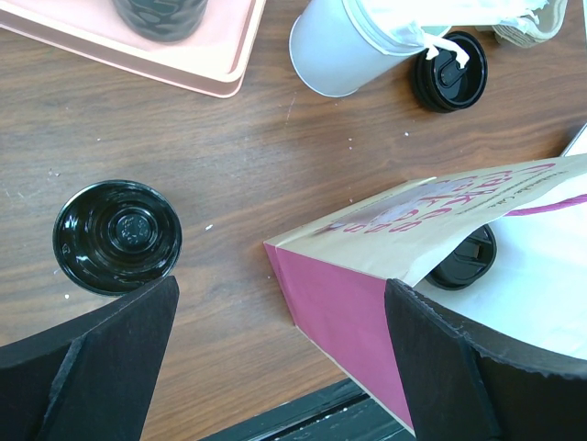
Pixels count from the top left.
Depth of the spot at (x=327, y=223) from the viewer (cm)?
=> 36.1 centimeters
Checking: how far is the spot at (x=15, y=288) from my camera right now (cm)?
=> 33.0 centimeters
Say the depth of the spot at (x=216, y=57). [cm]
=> 36.6 centimeters
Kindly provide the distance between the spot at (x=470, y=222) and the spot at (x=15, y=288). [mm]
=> 388 millimeters
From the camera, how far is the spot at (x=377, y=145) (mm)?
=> 450 millimeters
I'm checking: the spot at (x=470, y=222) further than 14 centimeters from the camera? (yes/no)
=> yes
